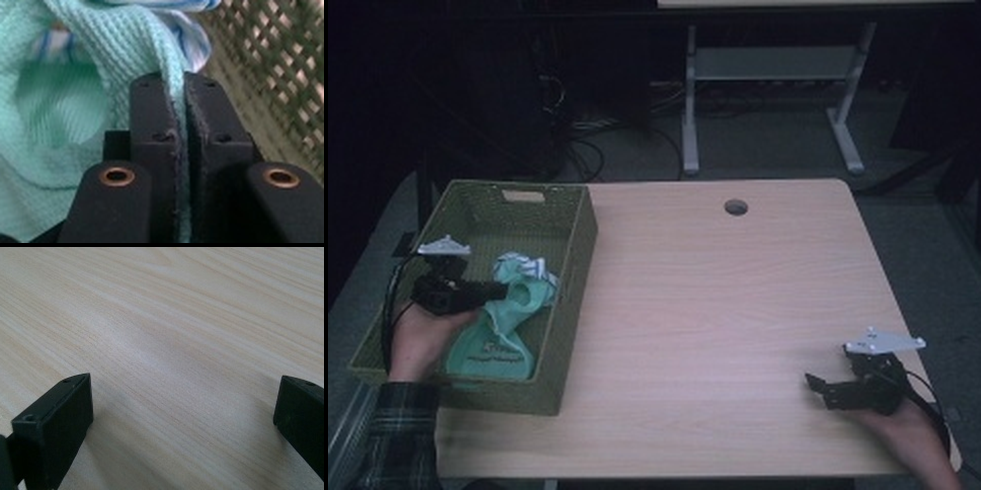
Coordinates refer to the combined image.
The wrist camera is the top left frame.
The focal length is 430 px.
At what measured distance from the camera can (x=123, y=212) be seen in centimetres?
6.4

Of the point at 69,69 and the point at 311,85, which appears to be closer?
the point at 69,69

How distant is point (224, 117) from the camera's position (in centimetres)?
9.0

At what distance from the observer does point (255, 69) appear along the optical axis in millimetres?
226

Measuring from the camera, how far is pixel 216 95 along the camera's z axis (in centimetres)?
9.9

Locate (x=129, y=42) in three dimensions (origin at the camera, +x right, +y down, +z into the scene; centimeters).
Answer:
(-0.9, -2.3, 12.0)

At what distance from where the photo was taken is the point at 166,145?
0.080 meters

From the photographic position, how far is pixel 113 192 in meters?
0.068

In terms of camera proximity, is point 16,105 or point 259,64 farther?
point 259,64

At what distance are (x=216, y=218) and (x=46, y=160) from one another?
8.0 cm

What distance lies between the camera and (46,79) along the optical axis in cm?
15.2

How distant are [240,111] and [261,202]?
0.513 feet

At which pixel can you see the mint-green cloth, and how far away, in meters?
(42, 101), 0.152 meters

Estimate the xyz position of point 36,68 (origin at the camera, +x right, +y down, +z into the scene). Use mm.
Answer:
(-45, -19, 150)

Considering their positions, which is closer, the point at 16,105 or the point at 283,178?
the point at 283,178

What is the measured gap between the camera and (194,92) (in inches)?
3.99

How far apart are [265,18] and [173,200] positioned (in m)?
0.144
